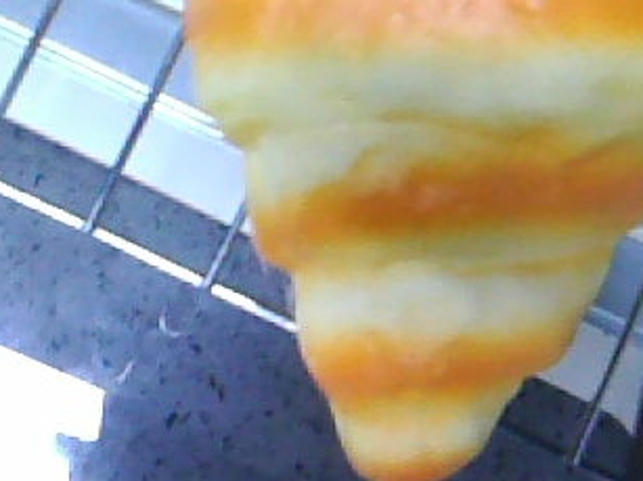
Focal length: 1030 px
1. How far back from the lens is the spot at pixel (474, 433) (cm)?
Approximately 16.0 centimetres
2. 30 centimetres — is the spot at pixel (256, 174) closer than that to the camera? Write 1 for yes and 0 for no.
1
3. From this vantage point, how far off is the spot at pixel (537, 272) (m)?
Approximately 0.148 metres
